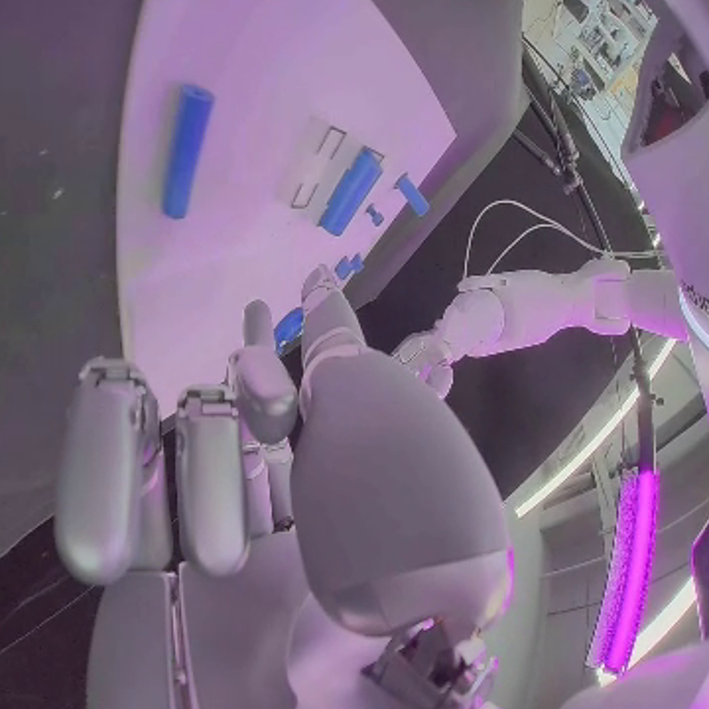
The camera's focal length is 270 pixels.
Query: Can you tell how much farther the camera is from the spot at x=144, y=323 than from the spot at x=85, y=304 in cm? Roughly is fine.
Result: 5cm
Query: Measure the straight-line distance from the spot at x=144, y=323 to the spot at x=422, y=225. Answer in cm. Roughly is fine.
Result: 60cm
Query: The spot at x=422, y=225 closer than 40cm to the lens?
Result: no
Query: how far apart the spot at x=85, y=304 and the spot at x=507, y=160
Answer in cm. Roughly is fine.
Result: 88cm
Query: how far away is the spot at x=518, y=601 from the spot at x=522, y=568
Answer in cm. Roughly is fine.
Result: 24cm
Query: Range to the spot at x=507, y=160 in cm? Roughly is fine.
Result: 61cm
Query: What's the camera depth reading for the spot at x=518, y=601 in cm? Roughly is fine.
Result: 159cm
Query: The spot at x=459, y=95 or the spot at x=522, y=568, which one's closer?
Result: the spot at x=459, y=95
